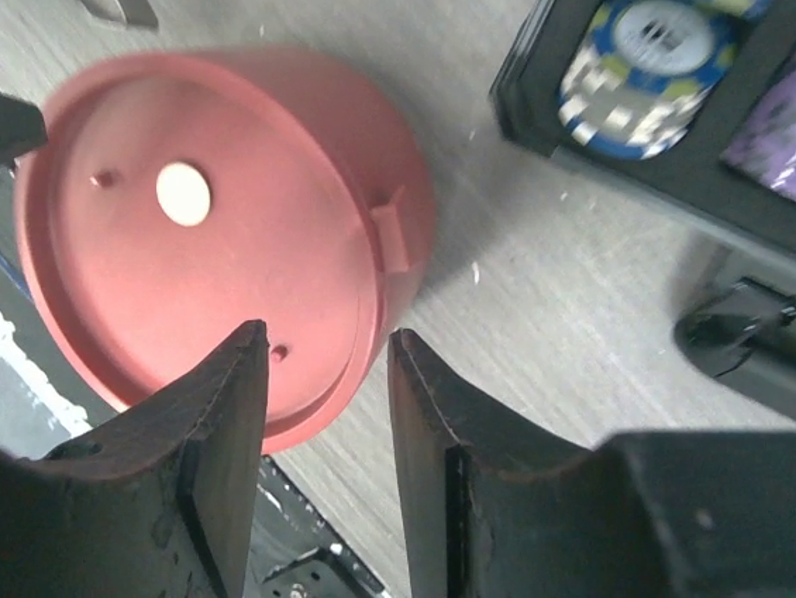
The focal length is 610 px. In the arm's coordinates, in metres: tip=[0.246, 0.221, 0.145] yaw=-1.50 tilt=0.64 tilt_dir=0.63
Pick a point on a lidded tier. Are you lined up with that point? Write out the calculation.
Lidded tier: at (213, 239)
Going straight down, the gripper lands at: (381, 278)
Gap right in the picture ~ -0.061 m
Gap up in the picture ~ 0.005 m
Picture right, in the arm's axes = (cos(yaw), sin(yaw)) = (cos(-1.50), sin(-1.50)) = (0.071, -0.997)
Picture up, in the arm's axes = (-sin(yaw), cos(yaw)) = (0.997, 0.071)
Move = gap right * picture right + gap up * picture up = -0.061 * (0.071, -0.997) + 0.005 * (0.997, 0.071) = (0.001, 0.061) m
Goal = tip + move = (0.246, 0.221) + (0.001, 0.061) = (0.247, 0.282) m
Distance to move = sqrt(0.001**2 + 0.061**2) = 0.061 m
Lined up (within 0.02 m)? 0.061 >= 0.02, so no
